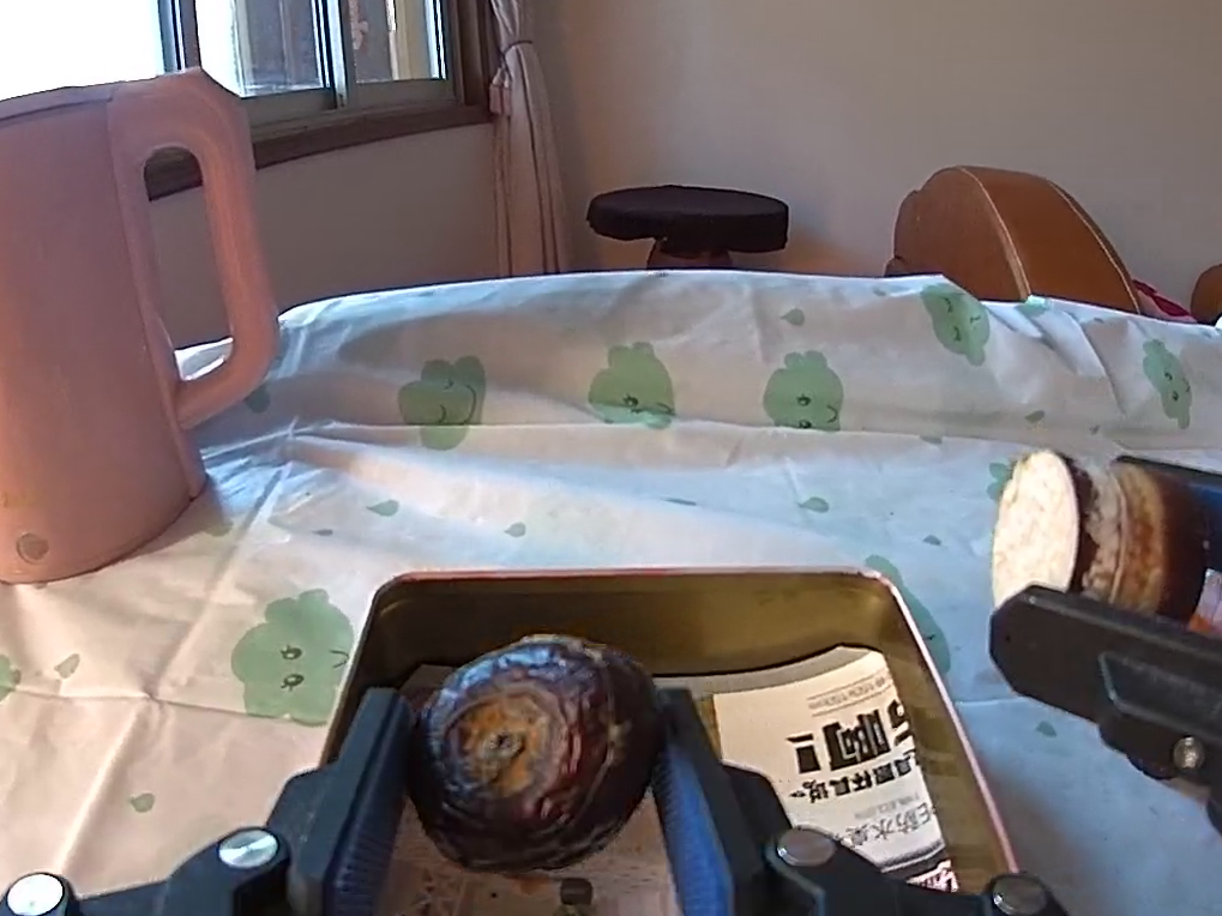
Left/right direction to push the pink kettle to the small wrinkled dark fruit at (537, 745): right.
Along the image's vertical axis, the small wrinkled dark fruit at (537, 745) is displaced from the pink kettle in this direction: down.
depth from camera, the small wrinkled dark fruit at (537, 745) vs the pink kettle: closer
